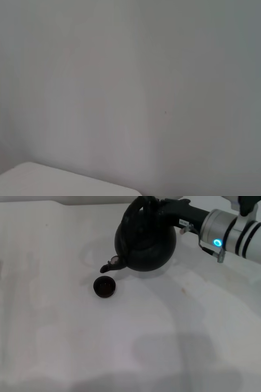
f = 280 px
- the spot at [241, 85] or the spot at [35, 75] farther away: the spot at [35, 75]
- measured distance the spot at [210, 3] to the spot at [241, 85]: 104 millimetres
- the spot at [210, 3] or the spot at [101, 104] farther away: the spot at [101, 104]
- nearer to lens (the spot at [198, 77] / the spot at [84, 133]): the spot at [198, 77]
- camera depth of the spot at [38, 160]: 745 millimetres
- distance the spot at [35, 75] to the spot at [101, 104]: 179 millimetres
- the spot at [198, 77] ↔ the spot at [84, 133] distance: 290 millimetres
